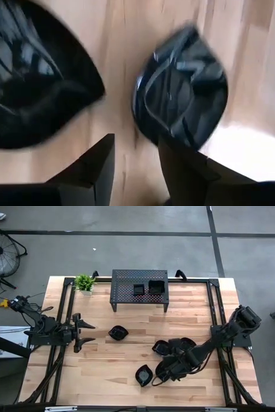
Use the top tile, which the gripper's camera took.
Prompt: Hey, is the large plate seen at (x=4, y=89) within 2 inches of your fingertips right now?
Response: Nope.

